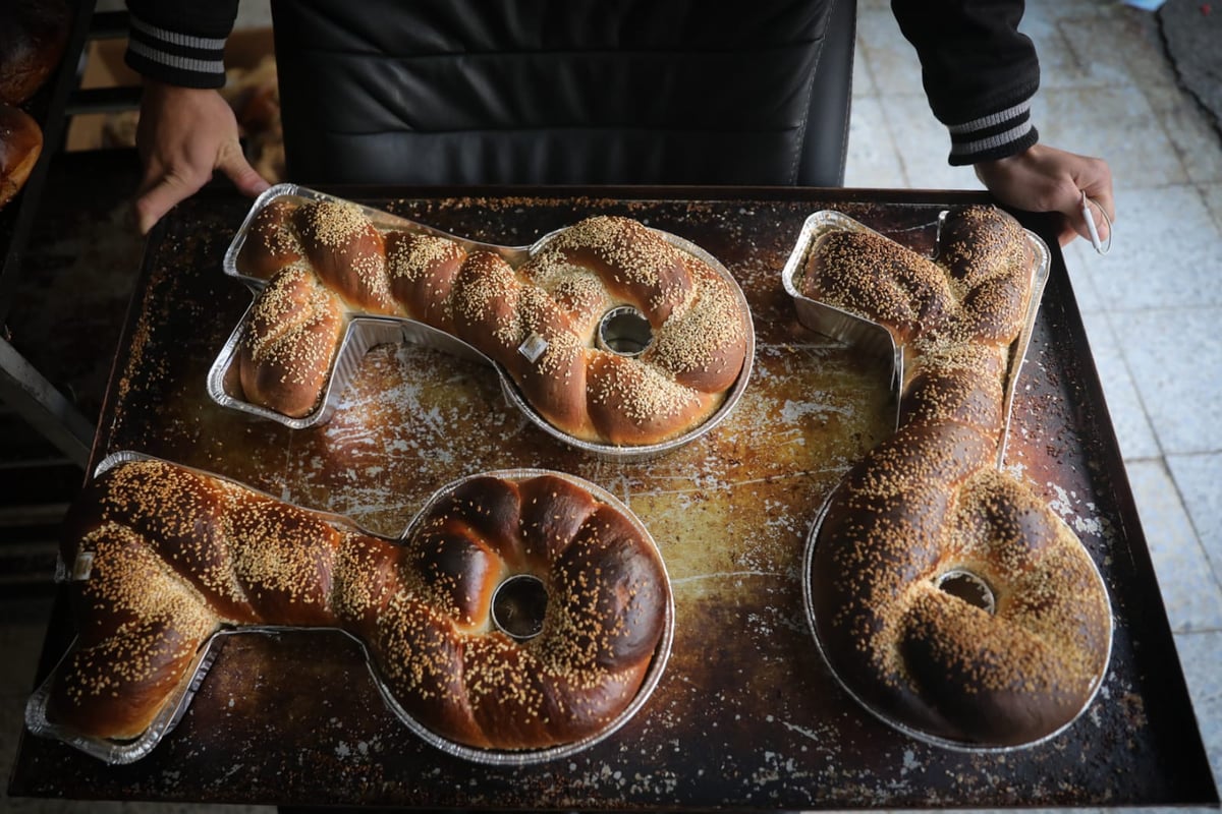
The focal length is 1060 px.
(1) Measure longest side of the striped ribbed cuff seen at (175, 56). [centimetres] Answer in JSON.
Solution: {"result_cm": 9.0}
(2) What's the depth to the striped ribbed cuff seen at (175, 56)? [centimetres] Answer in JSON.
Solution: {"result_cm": 94.1}
